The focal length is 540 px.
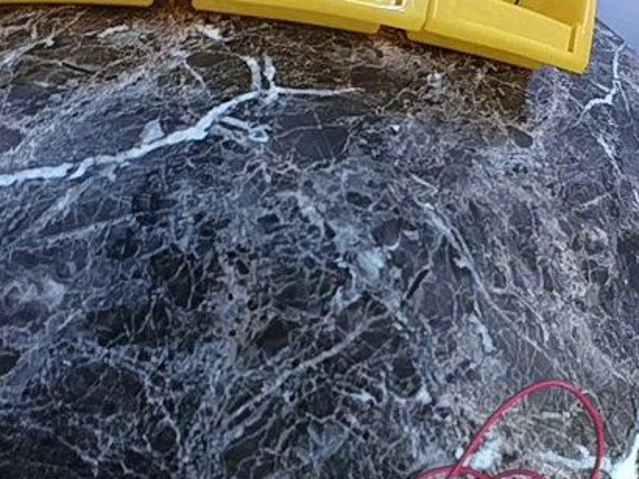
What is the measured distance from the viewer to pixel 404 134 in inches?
9.40

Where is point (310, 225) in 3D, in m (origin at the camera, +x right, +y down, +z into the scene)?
(-0.003, -0.005, 0.194)

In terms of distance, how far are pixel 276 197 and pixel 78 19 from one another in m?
0.132

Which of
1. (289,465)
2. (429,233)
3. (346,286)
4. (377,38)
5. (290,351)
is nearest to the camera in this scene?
(289,465)

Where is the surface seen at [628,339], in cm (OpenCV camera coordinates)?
(14.0, 4.6, 21.3)

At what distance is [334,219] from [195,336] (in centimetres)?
7.0

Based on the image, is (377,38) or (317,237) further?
(377,38)

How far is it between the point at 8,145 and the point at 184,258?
81 millimetres

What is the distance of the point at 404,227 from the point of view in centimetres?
20.7

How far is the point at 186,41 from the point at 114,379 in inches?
6.26

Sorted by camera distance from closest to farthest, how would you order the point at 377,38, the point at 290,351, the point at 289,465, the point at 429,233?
the point at 289,465
the point at 290,351
the point at 429,233
the point at 377,38

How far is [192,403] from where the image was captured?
145 millimetres

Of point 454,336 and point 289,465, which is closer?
point 289,465

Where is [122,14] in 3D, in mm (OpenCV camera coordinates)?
(-95, -107, 229)

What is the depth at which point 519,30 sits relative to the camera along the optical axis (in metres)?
0.266

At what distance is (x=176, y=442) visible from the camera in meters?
0.137

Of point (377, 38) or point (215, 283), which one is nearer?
point (215, 283)

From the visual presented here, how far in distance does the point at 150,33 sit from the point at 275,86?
65 mm

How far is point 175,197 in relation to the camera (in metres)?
0.182

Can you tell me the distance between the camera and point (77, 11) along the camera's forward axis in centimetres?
22.1

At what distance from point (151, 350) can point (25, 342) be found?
1.51 inches

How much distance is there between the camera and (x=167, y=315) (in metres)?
0.158

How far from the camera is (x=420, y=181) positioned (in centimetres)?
22.4
